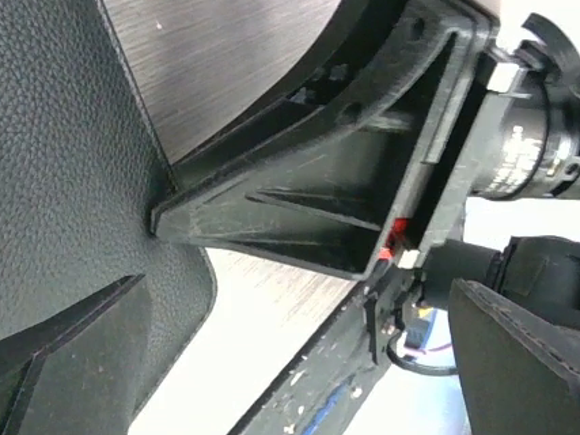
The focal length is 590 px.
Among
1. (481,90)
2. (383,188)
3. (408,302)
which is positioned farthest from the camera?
(408,302)

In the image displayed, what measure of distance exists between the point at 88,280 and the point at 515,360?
0.146 metres

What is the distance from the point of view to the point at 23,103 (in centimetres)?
16.8

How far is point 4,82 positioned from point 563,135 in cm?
18.8

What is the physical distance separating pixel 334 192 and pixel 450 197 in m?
0.041

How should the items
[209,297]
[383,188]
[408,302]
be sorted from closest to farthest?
[383,188] < [209,297] < [408,302]

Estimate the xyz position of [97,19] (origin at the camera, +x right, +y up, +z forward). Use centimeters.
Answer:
(-6.0, 6.1, 18.3)

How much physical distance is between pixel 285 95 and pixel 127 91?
5.7cm

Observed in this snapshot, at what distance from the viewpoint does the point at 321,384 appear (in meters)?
0.405

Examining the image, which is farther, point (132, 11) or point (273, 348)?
point (273, 348)

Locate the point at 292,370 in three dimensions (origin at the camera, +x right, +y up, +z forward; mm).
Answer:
(2, -96, 368)

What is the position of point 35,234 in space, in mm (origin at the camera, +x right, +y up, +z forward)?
(-77, -5, 180)

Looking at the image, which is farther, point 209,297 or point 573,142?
point 209,297

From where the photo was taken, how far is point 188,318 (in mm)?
247

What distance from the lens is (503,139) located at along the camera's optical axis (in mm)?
208

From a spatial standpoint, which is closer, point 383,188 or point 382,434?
point 383,188

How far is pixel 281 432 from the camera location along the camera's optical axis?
37.3 centimetres

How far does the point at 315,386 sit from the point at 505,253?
19.8 cm

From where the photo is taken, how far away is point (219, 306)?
11.43 inches

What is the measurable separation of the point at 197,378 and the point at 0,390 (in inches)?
8.53

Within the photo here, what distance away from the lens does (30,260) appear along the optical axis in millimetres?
180

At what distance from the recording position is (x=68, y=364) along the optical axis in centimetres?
9.9

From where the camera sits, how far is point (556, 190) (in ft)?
0.765
